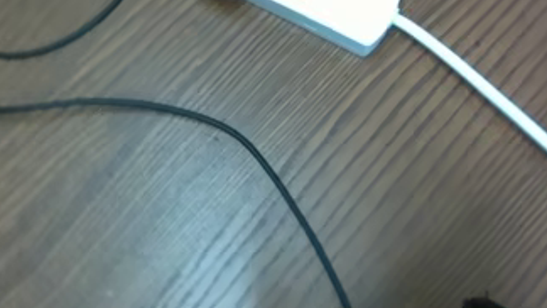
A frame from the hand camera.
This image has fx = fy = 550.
Prompt: Point (x=161, y=144) to point (x=48, y=209), how far? I need it in centimeters. Return JSON.
Response: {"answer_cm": 9.4}

Prompt: please estimate depth for point (x=53, y=154)
I need it in centimeters. Return JSON.
Response: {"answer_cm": 38.7}

Prompt: Estimate the distance between the camera and point (x=48, y=209). I need it in centimeters. Return JSON.
Response: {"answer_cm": 38.0}

Prompt: Find the depth of point (x=252, y=121). I need it in centimeters. Return JSON.
Response: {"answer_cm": 38.9}

